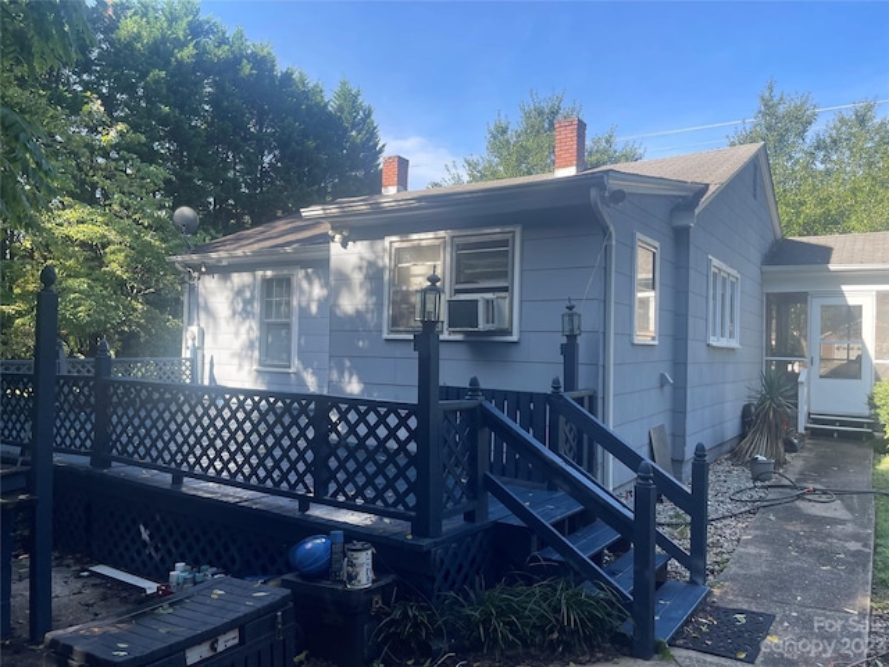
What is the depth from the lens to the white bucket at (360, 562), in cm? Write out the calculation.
Edges: (358, 541), (359, 588)
Actual span parallel to the image plane ~ 27.0 cm
Apparent span = sqrt((359 - 358)**2 + (588 - 541)**2) = 47 px
Focal length ~ 650 px
Distance from the camera = focal length * actual span / apparent span = 650 * 27.0 / 47 = 373.4 cm
